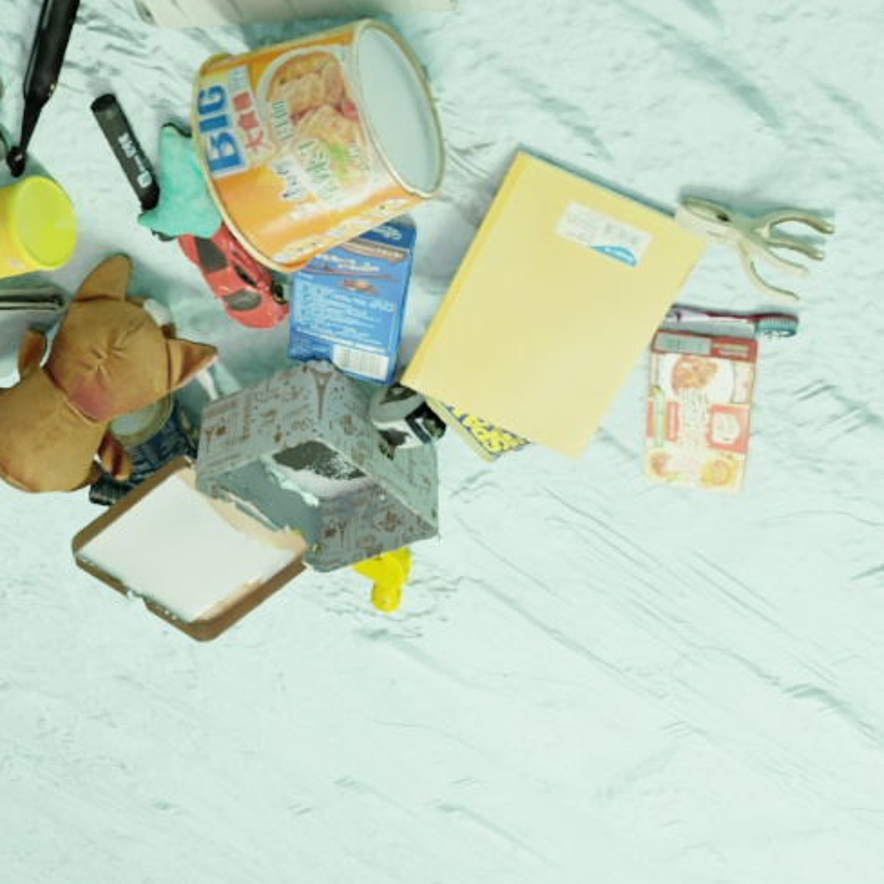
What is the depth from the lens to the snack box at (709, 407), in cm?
123.8
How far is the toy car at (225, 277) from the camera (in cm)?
125.3
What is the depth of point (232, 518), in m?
1.303
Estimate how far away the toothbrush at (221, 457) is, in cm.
141.2
